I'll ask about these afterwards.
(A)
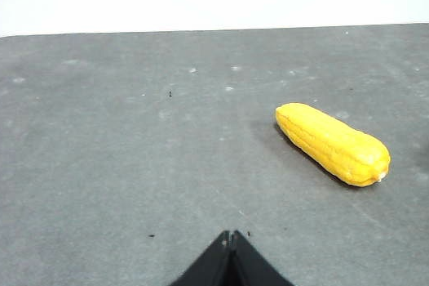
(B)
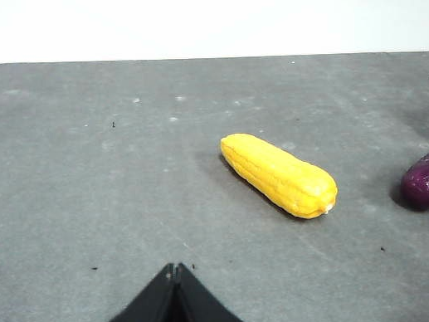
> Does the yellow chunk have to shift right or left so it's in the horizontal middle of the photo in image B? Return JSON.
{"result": "left"}
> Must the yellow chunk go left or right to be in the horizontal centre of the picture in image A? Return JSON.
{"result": "left"}
